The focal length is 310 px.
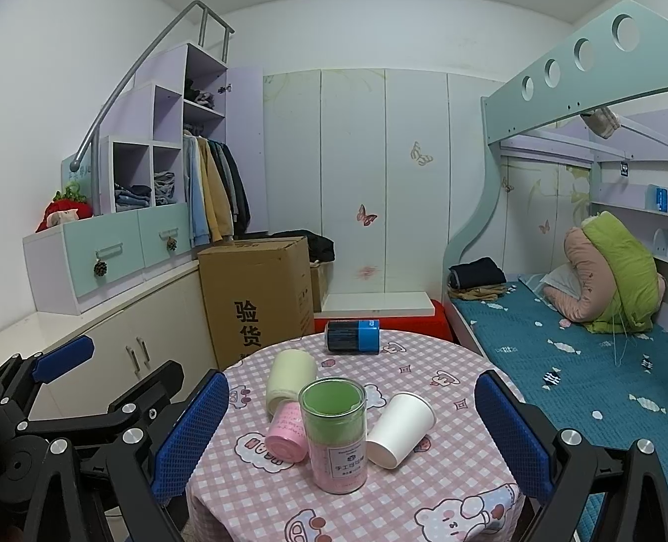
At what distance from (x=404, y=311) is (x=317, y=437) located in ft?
4.716

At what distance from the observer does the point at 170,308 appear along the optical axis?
1.091m

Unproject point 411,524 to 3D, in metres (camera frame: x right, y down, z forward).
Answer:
(0.079, 0.269, 0.235)

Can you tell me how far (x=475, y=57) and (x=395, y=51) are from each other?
546 mm

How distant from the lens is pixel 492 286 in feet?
5.213

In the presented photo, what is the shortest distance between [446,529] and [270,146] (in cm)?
198.3

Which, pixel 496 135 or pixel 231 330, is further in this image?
pixel 496 135

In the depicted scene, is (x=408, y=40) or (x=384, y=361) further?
(x=408, y=40)

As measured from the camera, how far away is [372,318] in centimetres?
166.6

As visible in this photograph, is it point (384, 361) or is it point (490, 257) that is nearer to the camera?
point (384, 361)

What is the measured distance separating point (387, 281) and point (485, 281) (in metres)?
0.624

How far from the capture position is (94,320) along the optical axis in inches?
27.55

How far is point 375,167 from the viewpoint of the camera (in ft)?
5.851

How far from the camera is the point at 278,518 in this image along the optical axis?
0.255m

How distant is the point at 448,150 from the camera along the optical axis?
1697mm

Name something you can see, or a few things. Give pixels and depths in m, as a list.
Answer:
- cream roll [290,379]: 0.435 m
- round table [380,510]: 0.261 m
- white paper cup [401,429]: 0.328 m
- bed [599,376]: 0.757 m
- cardboard box [258,297]: 1.280 m
- pink roll [286,431]: 0.339 m

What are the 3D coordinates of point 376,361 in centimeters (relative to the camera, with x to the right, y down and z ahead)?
(8.5, 18.1, 59.0)

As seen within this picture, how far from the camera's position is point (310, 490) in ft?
0.977
